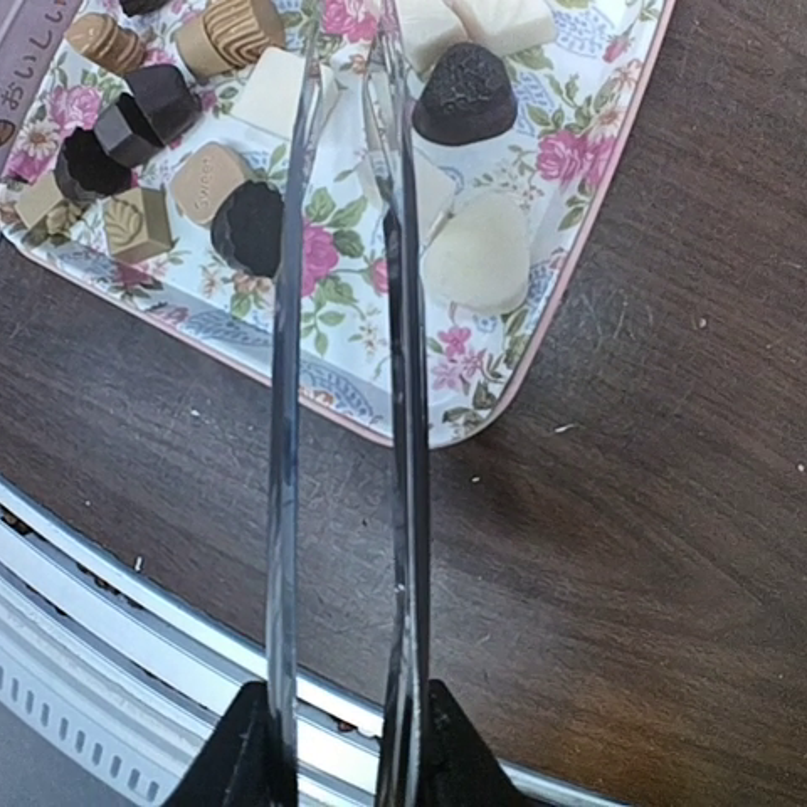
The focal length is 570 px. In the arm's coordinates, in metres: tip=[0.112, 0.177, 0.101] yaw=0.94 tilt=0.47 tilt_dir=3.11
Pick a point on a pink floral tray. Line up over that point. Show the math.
Pink floral tray: at (579, 84)
Going straight down, the gripper lands at: (420, 554)
Offset right in the image ≈ 0.058 m
Offset up in the image ≈ 0.151 m
Image right, in the arm's axes = (cos(yaw), sin(yaw)) = (cos(0.94), sin(0.94)) = (0.590, 0.808)
Image up, in the arm's axes = (-sin(yaw), cos(yaw)) = (-0.808, 0.590)
Move = offset right × image right + offset up × image up = 0.058 × (0.590, 0.808) + 0.151 × (-0.808, 0.590) = (-0.088, 0.136) m
New position = tip + move = (0.112, 0.177) + (-0.088, 0.136) = (0.024, 0.313) m
Distance to move = √((-0.088)² + 0.136²) = 0.162 m
Already lined up (within 0.02 m)? 0.162 ≥ 0.02, so no
